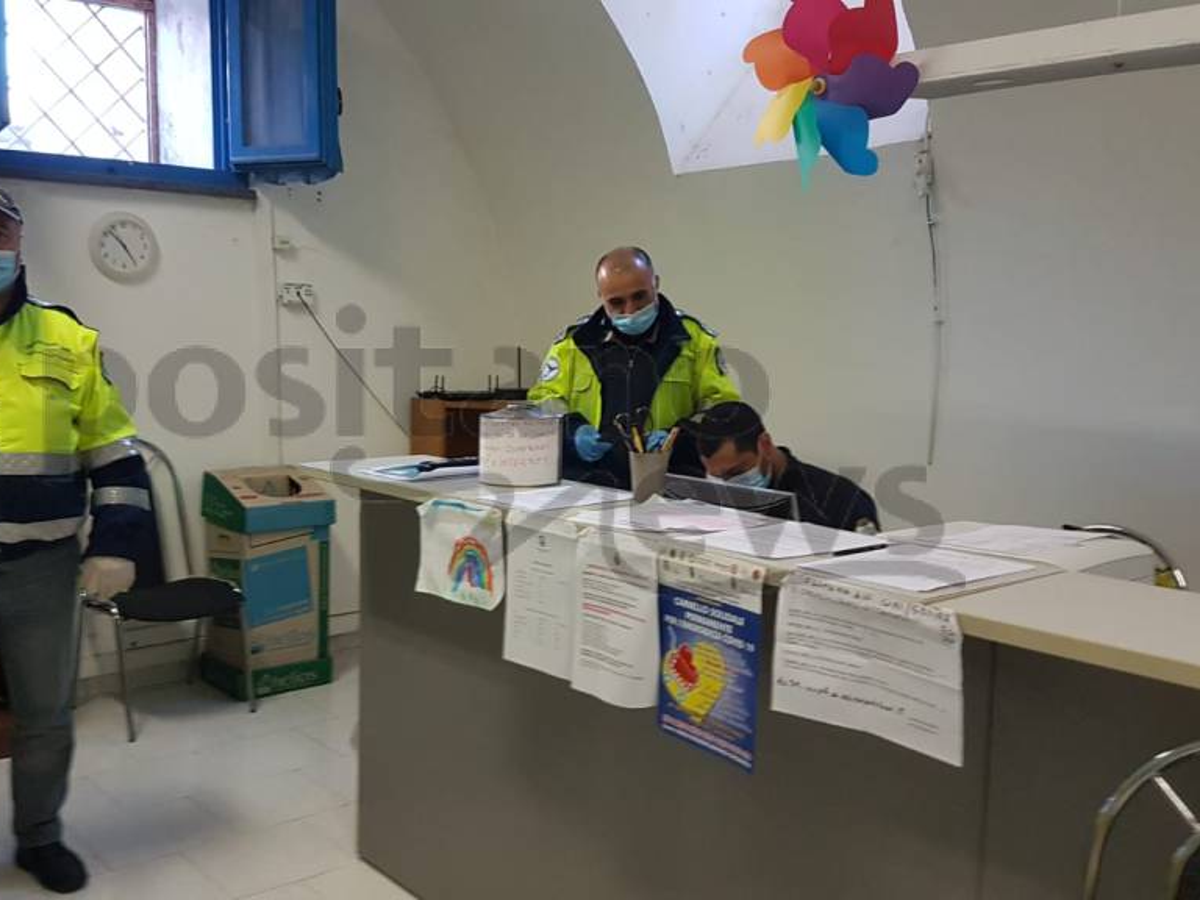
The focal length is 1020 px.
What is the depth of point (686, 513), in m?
1.759
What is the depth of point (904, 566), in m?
1.385
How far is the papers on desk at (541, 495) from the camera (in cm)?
195.8
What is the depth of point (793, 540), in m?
1.567
